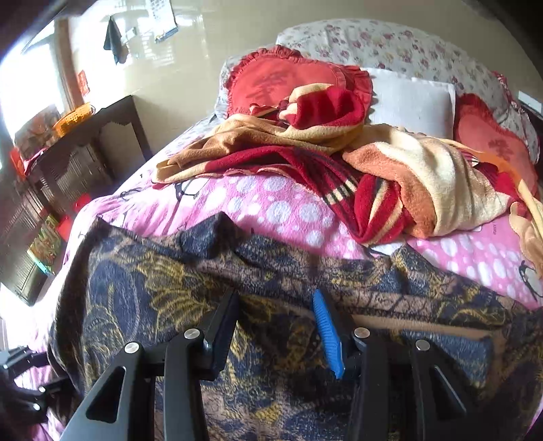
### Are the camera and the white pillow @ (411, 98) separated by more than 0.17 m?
Yes.

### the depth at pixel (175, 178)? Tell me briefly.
Maybe 0.204 m.

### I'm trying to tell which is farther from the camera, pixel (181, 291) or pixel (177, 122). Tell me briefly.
Farther: pixel (177, 122)

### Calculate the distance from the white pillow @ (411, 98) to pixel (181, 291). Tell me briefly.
About 0.599 m apart.

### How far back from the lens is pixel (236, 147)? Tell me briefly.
About 0.183 m from the camera.

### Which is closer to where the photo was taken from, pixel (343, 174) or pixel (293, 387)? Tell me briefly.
That would be pixel (293, 387).

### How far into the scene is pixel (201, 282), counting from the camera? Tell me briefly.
That's 0.119 m.

